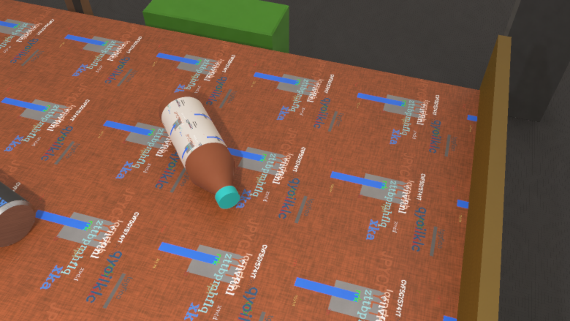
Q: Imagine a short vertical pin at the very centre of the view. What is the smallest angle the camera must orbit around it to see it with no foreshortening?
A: About 48°
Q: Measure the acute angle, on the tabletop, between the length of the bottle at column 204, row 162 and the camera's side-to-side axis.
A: About 64°
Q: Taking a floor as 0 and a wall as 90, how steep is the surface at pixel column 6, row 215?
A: About 90°
